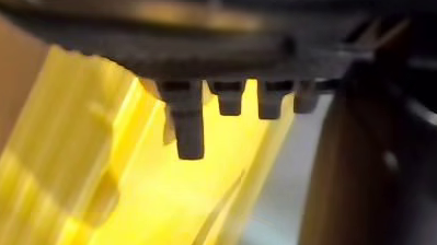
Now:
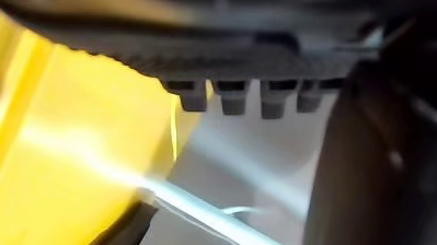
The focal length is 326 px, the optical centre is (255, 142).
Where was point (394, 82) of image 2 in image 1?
on the gripper
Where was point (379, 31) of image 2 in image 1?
on the gripper
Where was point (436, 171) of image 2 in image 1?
on the gripper
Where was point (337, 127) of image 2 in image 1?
on the gripper
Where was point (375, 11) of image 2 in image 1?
on the gripper
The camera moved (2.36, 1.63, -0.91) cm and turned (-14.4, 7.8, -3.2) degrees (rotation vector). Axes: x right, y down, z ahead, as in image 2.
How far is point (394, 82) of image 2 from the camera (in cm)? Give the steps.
Match in image 1: it moves with the camera, so can't triangulate
Depth ≈ 5.0 cm
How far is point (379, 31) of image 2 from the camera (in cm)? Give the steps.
Match in image 1: it moves with the camera, so can't triangulate
Depth ≈ 5.1 cm
